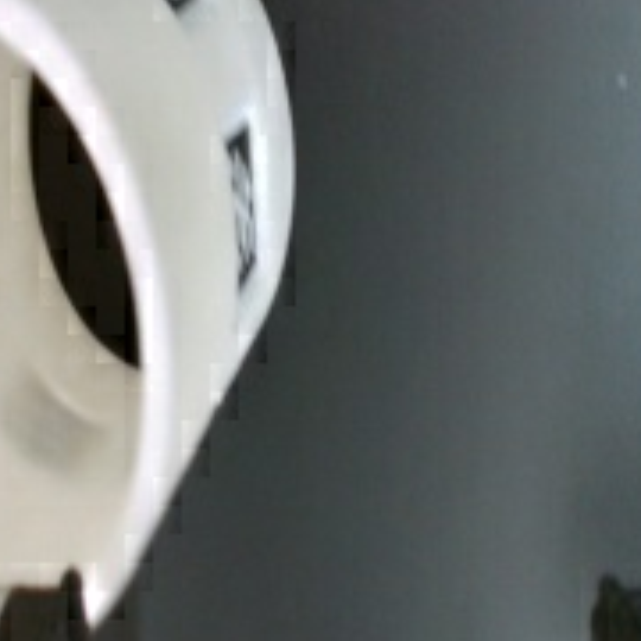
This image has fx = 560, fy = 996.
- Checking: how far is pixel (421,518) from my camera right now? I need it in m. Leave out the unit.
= 0.198
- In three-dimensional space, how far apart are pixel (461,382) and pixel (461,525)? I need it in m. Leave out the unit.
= 0.030
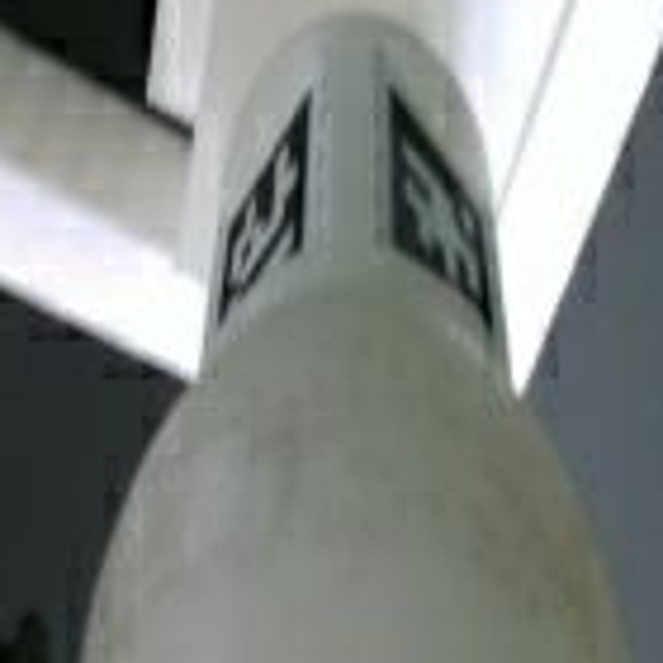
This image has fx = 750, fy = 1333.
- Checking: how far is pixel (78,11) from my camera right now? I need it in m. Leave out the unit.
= 0.193
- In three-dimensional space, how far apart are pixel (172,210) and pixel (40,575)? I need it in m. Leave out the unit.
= 0.122
